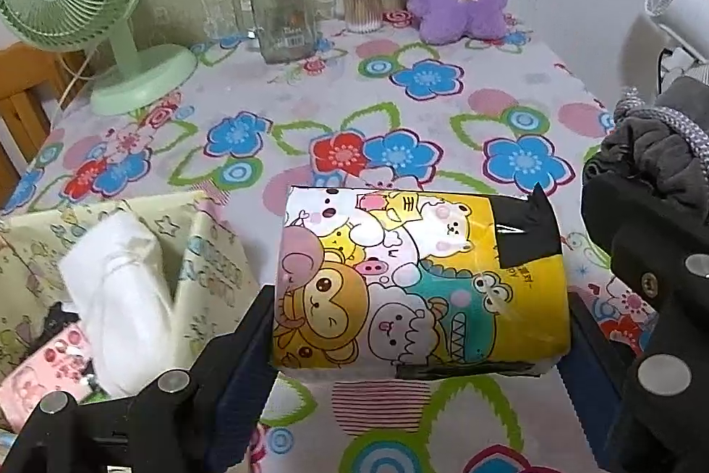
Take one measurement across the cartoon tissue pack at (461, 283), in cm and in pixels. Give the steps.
Real span ≈ 7.0 cm
Edge pixels: (276, 283), (566, 283)
Span in the image = 566 - 276 = 290 px
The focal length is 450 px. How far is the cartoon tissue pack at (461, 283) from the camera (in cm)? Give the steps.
Distance from the camera = focal length × real span / span in the image = 450 × 7.0 / 290 = 10.9 cm
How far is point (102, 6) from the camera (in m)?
0.376
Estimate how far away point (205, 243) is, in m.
0.207
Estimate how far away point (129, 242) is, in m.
0.195
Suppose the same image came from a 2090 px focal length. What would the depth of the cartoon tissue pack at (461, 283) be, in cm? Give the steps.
Distance from the camera = focal length × real span / span in the image = 2090 × 7.0 / 290 = 50.4 cm
